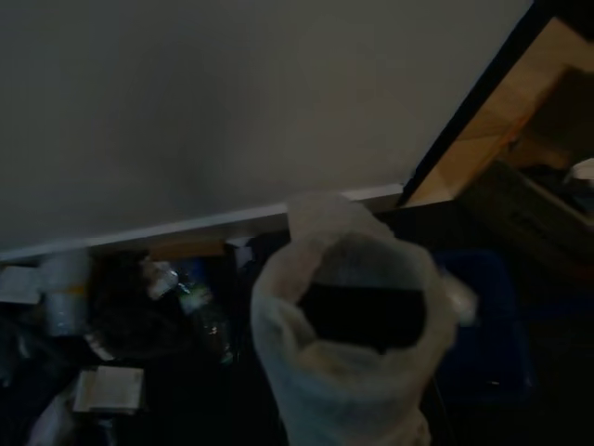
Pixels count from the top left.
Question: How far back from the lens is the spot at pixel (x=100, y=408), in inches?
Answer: 21.6

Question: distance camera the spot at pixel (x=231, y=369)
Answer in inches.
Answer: 24.6

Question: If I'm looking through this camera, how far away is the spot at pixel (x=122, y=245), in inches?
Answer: 24.5

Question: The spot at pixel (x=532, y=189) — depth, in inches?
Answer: 23.8

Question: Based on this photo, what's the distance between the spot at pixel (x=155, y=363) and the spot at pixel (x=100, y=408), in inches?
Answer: 3.8

